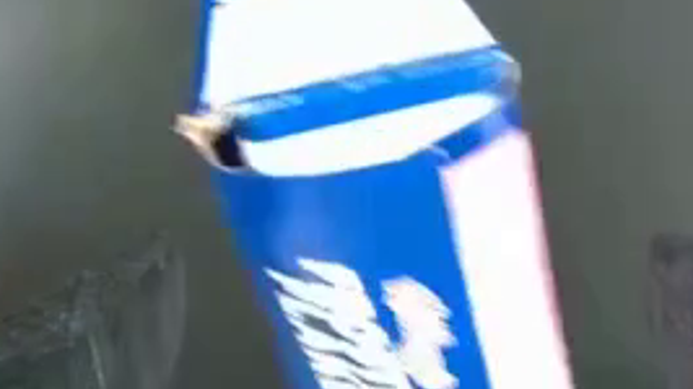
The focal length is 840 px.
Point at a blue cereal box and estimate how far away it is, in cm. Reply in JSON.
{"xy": [354, 128], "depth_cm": 9.7}
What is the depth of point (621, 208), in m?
0.26
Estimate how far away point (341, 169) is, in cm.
9.6
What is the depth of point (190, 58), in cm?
22.2
